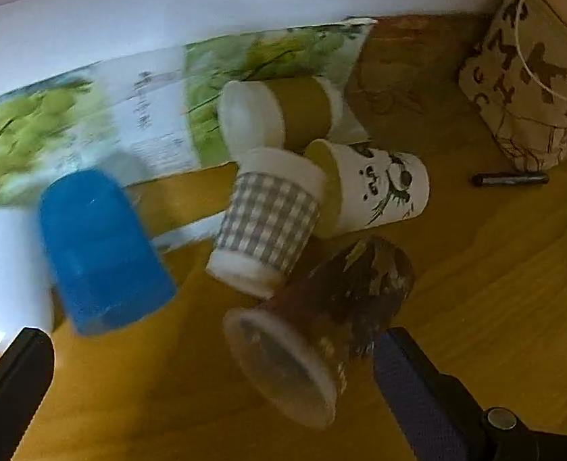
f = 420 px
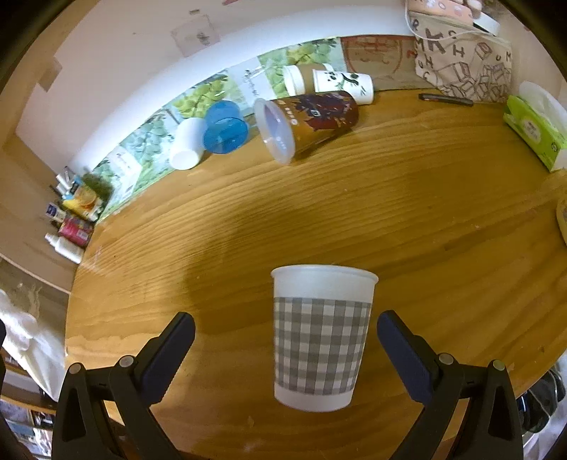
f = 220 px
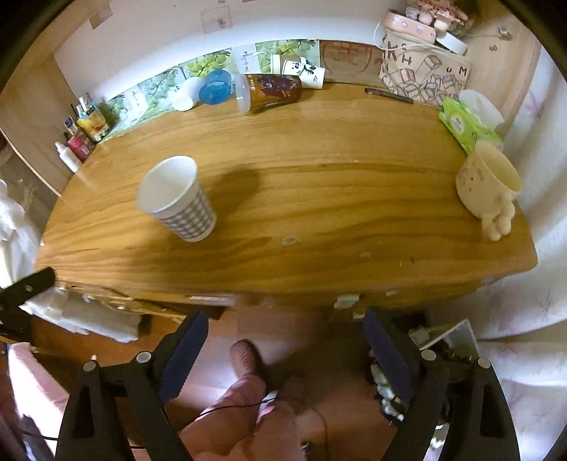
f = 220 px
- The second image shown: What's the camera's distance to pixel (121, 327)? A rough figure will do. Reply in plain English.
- 238 millimeters or so.
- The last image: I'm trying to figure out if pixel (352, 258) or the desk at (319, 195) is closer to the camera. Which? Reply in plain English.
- Pixel (352, 258).
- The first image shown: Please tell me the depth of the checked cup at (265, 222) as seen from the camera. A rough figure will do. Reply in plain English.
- That's 258 millimeters.
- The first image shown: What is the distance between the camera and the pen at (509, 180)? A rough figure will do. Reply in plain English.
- The depth is 379 millimeters.
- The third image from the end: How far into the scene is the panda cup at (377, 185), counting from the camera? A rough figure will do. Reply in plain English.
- 283 millimeters or so.
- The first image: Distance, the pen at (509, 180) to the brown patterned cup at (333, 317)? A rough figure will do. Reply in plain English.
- Roughly 275 millimeters.
